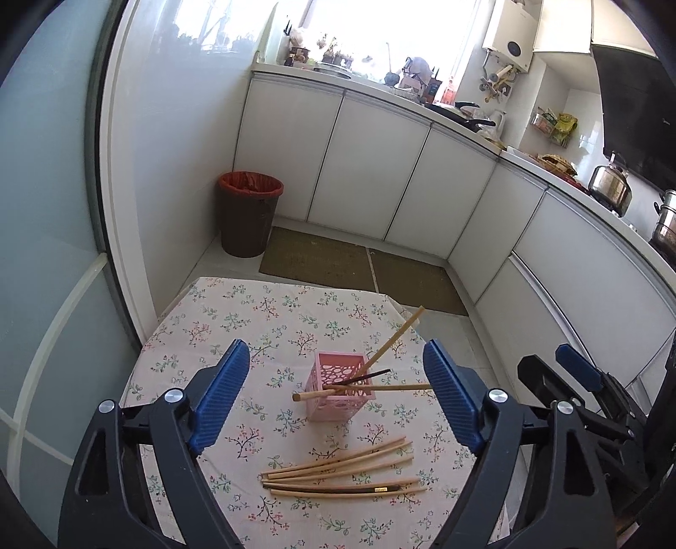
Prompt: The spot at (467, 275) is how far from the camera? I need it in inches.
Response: 46.9 inches.

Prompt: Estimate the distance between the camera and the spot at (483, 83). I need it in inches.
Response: 46.1 inches.

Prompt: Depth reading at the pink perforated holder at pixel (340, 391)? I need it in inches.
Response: 12.5 inches.

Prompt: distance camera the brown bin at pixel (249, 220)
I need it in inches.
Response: 36.3 inches.

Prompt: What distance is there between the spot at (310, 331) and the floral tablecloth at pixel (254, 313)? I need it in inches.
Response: 4.6 inches.

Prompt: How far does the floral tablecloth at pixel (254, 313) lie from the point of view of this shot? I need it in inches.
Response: 19.4 inches.

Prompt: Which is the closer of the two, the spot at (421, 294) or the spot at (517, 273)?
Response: The spot at (517, 273).

